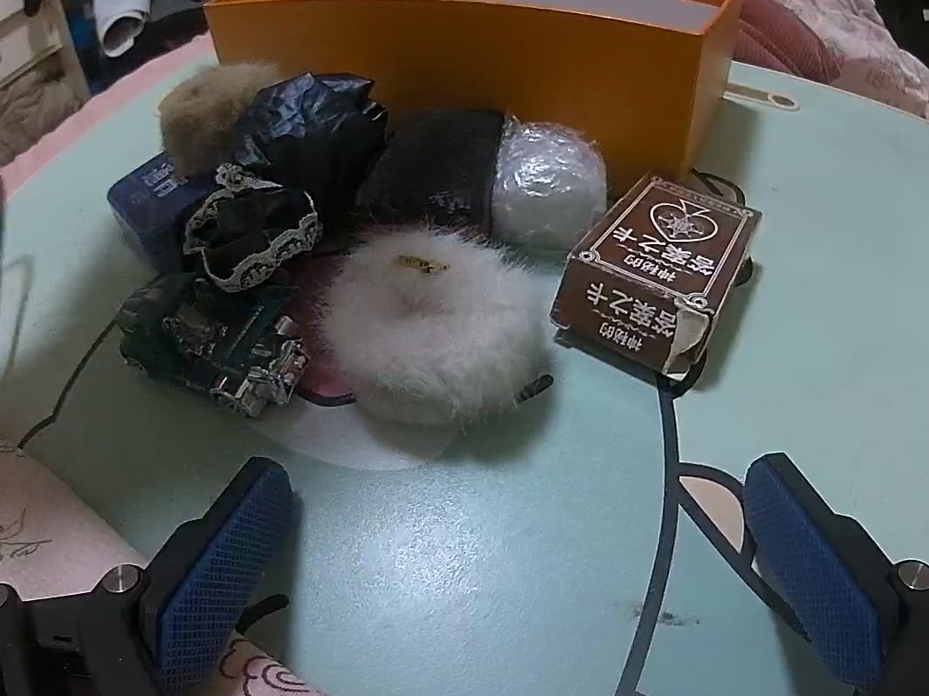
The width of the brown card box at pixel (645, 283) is 3.9cm.
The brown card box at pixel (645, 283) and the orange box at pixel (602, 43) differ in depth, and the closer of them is the brown card box.
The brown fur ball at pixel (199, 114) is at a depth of 15.9cm.
